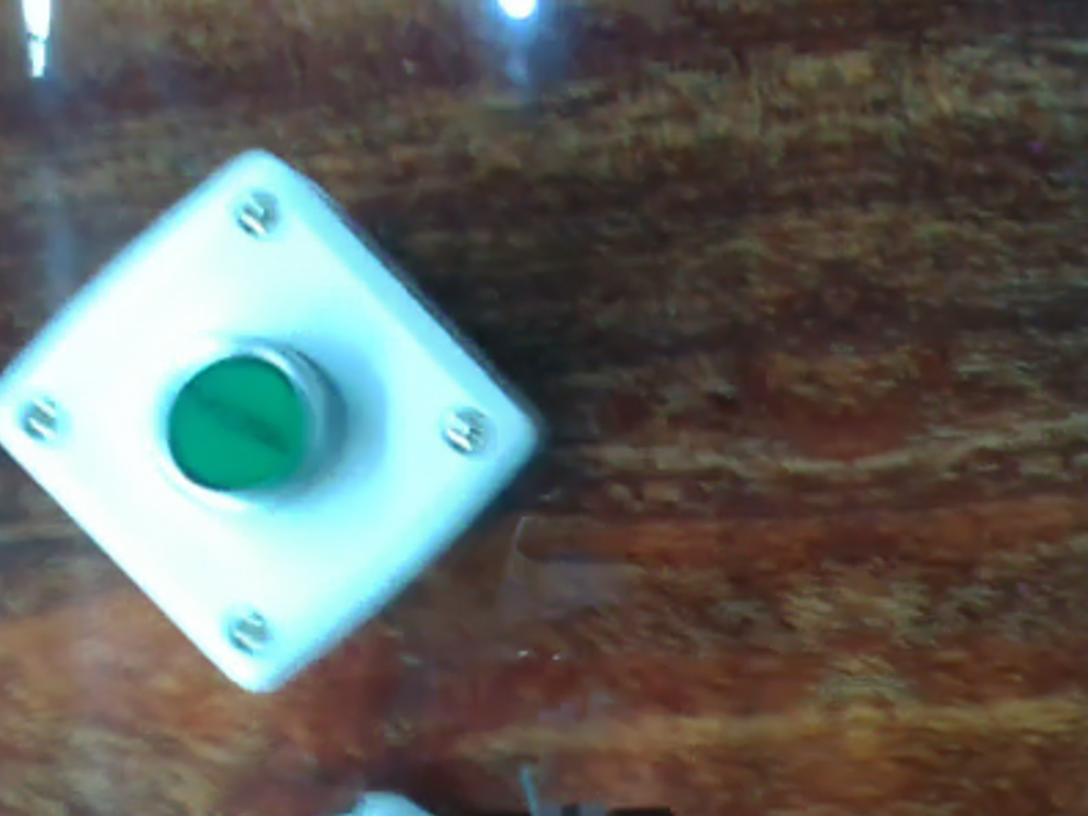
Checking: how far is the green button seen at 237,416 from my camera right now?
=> 20 cm.
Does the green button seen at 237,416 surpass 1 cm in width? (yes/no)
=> Yes.
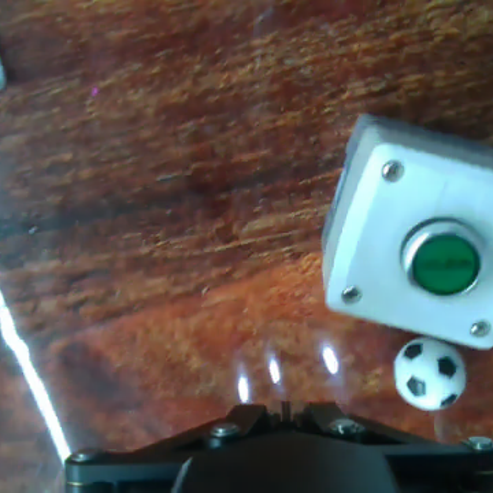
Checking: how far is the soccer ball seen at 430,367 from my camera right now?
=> 30 cm.
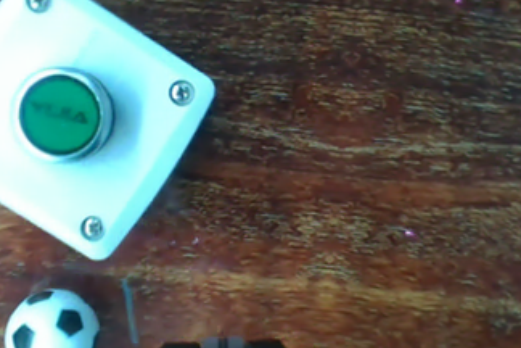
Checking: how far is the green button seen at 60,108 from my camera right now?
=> 22 cm.
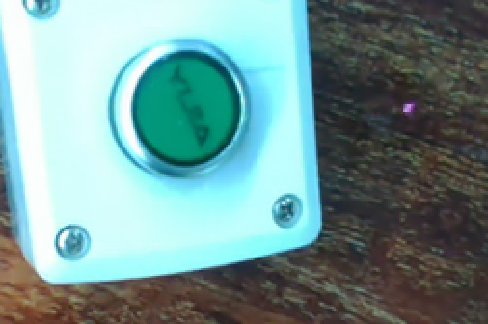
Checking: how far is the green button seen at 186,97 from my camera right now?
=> 18 cm.
